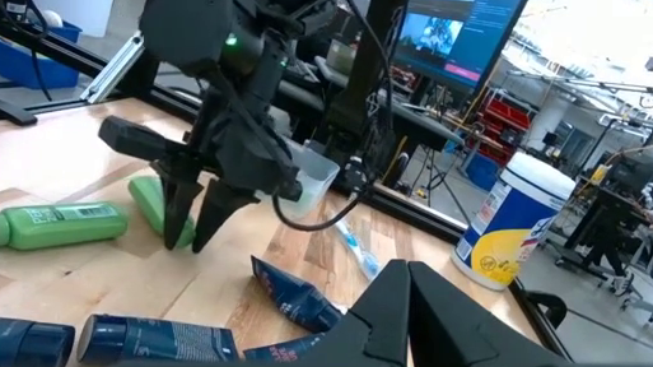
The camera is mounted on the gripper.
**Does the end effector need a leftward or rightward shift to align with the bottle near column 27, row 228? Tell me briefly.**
The lateral correction needed for the bottle near column 27, row 228 is to the left.

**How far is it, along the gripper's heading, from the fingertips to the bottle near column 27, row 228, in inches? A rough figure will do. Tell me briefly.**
The approach-axis offset between the TCP and the bottle near column 27, row 228 is 7 in.

